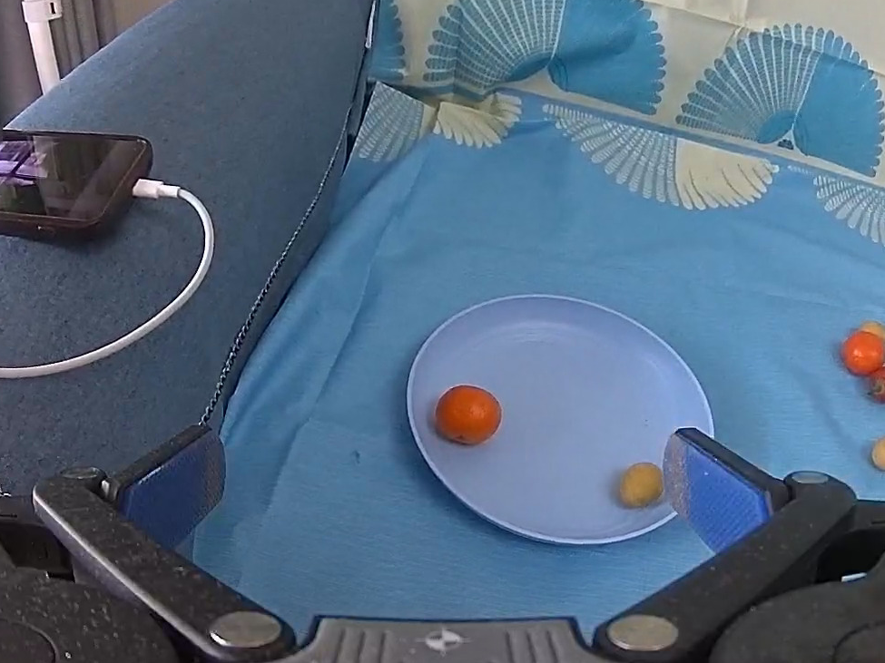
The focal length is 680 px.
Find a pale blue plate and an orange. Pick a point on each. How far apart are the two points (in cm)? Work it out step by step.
Pale blue plate: at (591, 391), depth ≈ 43.2 cm
Orange: at (469, 415), depth ≈ 38.1 cm
Offset in the image plane ≈ 8.2 cm
Depth offset = 43.2 − 38.1 = 5.1 cm
Straight-line distance = √(offset in the image plane² + depth offset²) = √(8.2² + 5.1²) = 9.7 cm
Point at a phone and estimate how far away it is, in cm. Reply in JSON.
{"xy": [56, 186], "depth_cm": 27.9}
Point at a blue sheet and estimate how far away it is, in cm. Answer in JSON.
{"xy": [333, 518], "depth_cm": 34.8}
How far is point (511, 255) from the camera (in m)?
0.537
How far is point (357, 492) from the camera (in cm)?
36.3
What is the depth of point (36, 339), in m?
0.239
